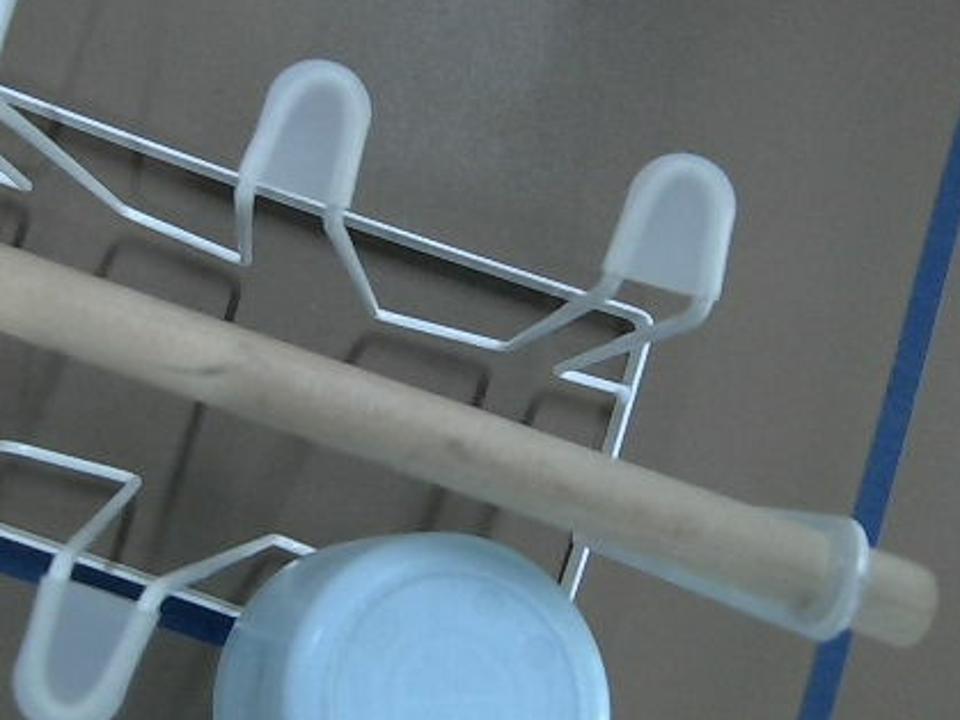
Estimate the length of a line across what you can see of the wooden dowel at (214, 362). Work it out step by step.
Real size ≈ 1.3 cm
Endpoints: (200, 402), (228, 325)
Size in pixels = √((228 − 200)² + (402 − 325)²) = 82 px
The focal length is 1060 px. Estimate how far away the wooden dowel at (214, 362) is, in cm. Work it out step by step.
Depth = focal length × real size ÷ size in pixels = 1060 × 1.3 ÷ 82 = 16.8 cm
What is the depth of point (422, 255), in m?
0.347
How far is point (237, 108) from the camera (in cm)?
35.2
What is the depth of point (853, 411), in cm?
34.7
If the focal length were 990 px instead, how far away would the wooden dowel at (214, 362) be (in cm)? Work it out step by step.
Depth = focal length × real size ÷ size in pixels = 990 × 1.3 ÷ 82 = 15.7 cm
